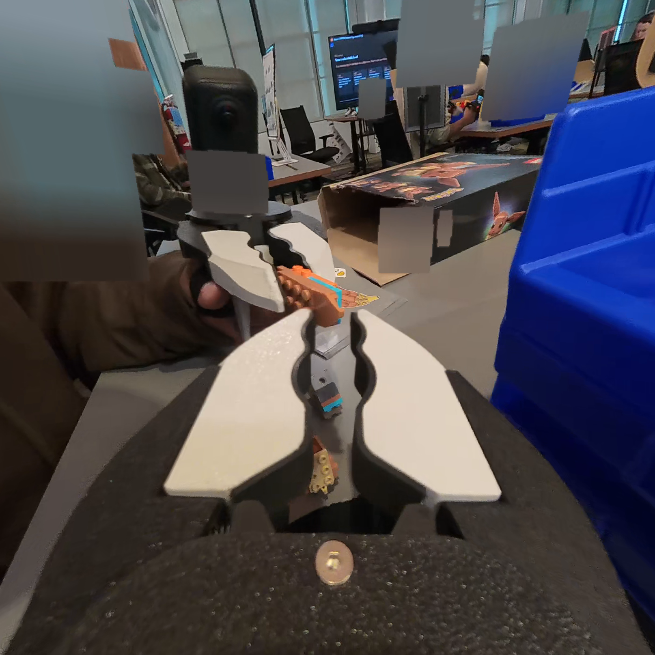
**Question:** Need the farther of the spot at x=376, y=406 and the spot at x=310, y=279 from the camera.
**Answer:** The spot at x=310, y=279

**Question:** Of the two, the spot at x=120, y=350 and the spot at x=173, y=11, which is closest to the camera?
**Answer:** The spot at x=120, y=350

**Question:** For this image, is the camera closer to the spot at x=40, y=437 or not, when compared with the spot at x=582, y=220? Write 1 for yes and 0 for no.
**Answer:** 0

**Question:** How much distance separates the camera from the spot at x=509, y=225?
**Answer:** Approx. 46.9 centimetres

